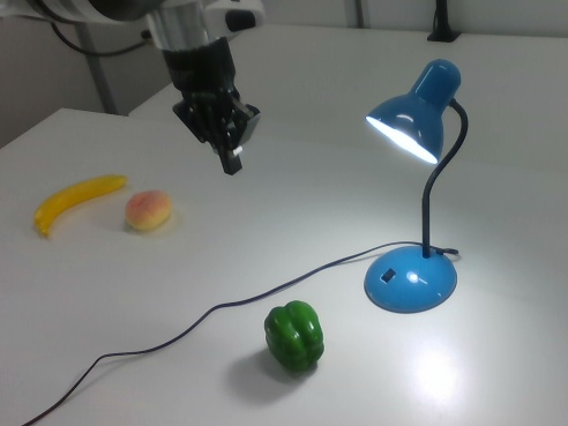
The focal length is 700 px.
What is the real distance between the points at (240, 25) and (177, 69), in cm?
8.9
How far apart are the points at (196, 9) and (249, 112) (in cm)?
13.3
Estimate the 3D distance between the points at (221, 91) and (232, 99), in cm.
1.7
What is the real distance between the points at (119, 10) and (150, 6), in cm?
3.7
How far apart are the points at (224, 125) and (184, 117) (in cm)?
5.9
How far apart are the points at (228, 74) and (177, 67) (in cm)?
5.8
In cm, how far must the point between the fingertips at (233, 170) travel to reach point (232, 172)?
1.1
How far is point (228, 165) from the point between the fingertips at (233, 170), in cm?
1.9
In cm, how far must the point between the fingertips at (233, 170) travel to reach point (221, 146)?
4.6
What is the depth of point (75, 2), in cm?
67.0
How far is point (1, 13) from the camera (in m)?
0.698
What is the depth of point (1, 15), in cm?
70.1
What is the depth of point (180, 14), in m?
0.753
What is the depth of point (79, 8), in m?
0.676
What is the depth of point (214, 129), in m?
0.851
